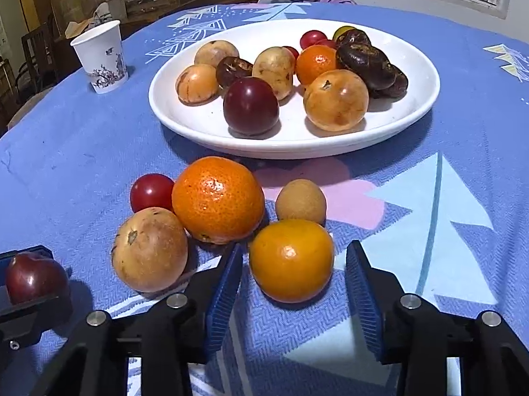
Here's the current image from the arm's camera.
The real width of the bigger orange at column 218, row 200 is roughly 4.2 cm.
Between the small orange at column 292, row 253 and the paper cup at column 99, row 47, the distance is 33.3 cm.
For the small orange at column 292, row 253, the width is 3.6 cm.
